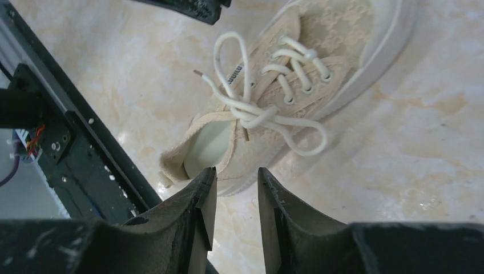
Question: Is the light cream canvas sneaker at (330, 43) left or right of the gripper, and by how much?
Answer: 7.5 centimetres right.

Question: From fingertips to the sole at (390, 48), what's the distance?
Answer: About 14.5 centimetres.

Question: How far to go forward till I'm level with the light cream canvas sneaker at (330, 43)?
Answer: About 10.4 centimetres.

